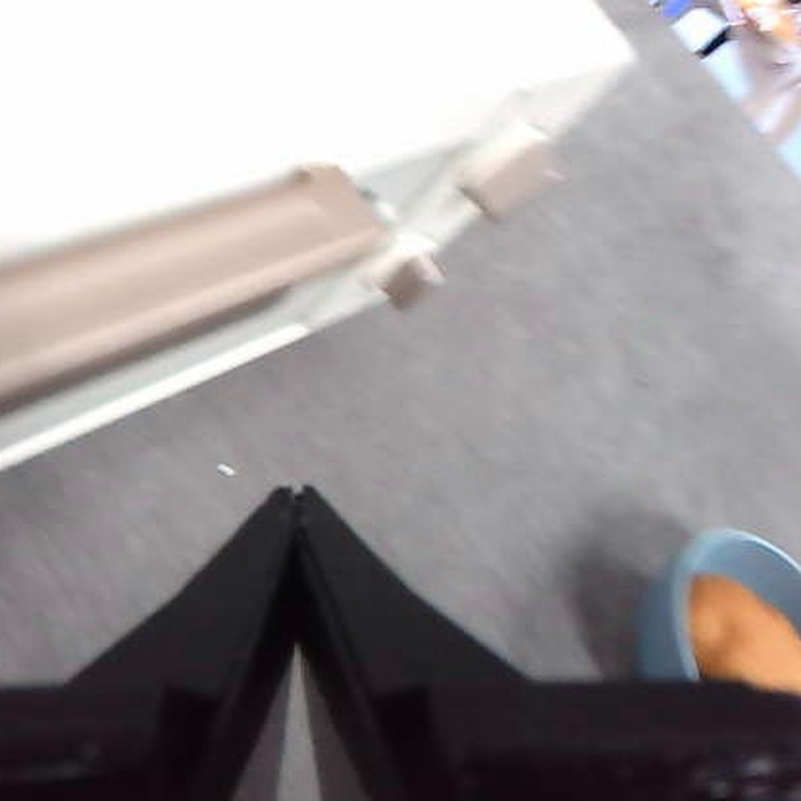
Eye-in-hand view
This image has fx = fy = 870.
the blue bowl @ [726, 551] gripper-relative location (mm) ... right by 216, down by 183, forward by 271
